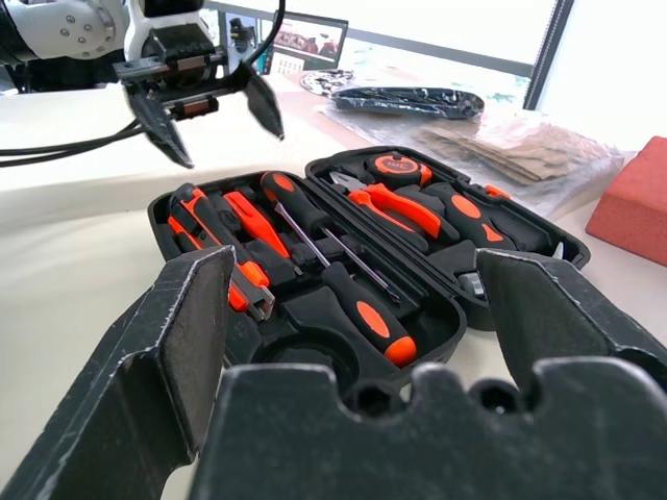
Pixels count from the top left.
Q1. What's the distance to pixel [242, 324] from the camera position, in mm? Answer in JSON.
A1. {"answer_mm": 235}

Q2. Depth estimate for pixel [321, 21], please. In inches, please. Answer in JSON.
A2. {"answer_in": 39.6}

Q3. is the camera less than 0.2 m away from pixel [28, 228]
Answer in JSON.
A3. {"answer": false}

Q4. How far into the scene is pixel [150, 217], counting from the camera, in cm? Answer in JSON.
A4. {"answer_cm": 31.4}

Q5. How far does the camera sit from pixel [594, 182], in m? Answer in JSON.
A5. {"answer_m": 0.478}

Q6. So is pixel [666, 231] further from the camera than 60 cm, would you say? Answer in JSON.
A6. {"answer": false}

